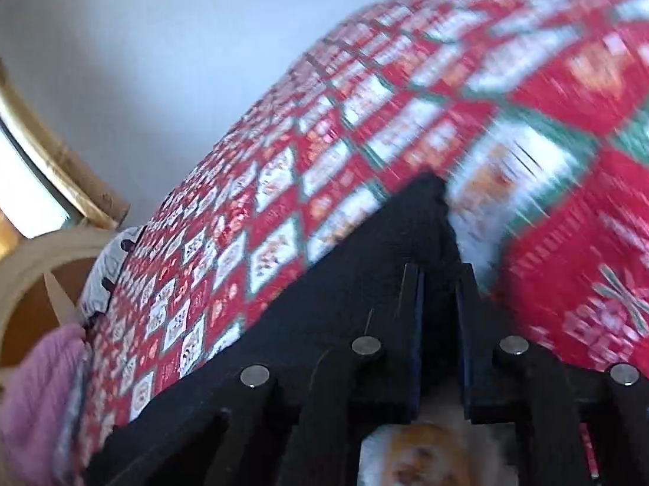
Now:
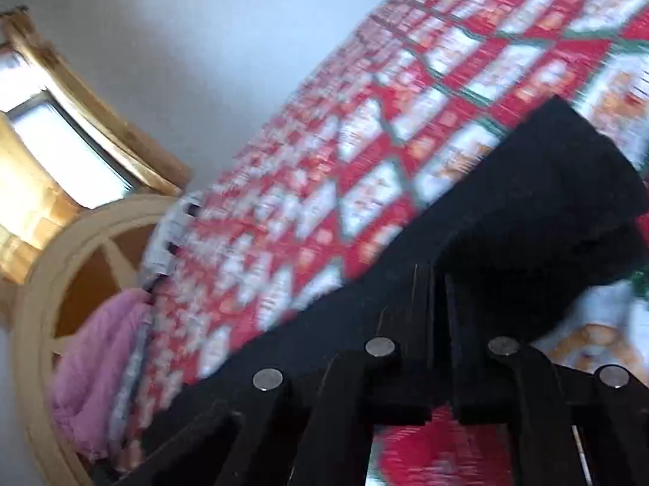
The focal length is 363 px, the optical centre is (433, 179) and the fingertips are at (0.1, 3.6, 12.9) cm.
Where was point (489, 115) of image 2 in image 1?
[378, 179]
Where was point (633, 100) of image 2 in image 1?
[501, 179]
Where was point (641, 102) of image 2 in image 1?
[507, 182]
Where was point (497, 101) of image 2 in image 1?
[389, 164]
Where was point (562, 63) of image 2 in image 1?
[452, 126]
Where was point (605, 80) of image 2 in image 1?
[483, 151]
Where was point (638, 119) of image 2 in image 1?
[502, 203]
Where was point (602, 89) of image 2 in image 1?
[478, 161]
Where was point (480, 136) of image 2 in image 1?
[366, 201]
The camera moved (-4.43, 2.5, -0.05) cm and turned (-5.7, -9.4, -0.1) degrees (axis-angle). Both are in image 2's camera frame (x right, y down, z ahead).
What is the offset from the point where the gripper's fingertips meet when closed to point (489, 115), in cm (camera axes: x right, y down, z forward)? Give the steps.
Match in image 1: (378, 179)
Lens distortion: small
Without the rotation = (378, 179) rotated by (5.7, 9.4, 0.1) degrees = (438, 143)
Disparity in x = 438 - 489 = -51 px
Pixels from centre = 438 - 433 = 5 px
Depth = (focal length · move right - pixels from centre · move ahead) / disparity = (363 · (-4.43) - 5 · (-0.05)) / (-51) = (-1608.09 - (-0.25)) / (-51) = -1607.84 / (-51) = 31.5 cm
Right of the camera ≈ 5.0 cm
Down from the camera ≈ -5.7 cm
From the fingertips = (right, down, depth) - fingertips = (5.0, -5.7, 31.5) - (0.1, 3.6, 12.9) = (4.9, -9.3, 18.6) cm
Between the fingers? no
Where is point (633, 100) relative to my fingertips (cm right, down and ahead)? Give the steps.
Match in image 1: (501, 179)
Lens distortion: too large to triangulate
Estimated depth ≈ 16.9 cm
Right of the camera ≈ 10.7 cm
Down from the camera ≈ -4.2 cm
From the fingertips = (right, down, depth) - fingertips = (10.7, -4.2, 16.9) - (0.1, 3.6, 12.9) = (10.6, -7.8, 4.0) cm
Between the fingers? no
